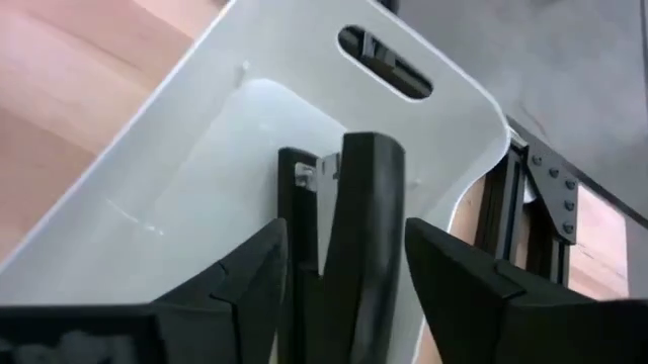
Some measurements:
Approach-axis distance from fingertips to the white bin at (203, 202), please. [cm] Leave out the unit. Answer: 5.6
Checking alignment with the white bin at (203, 202): does the arm go left or right? Answer: left
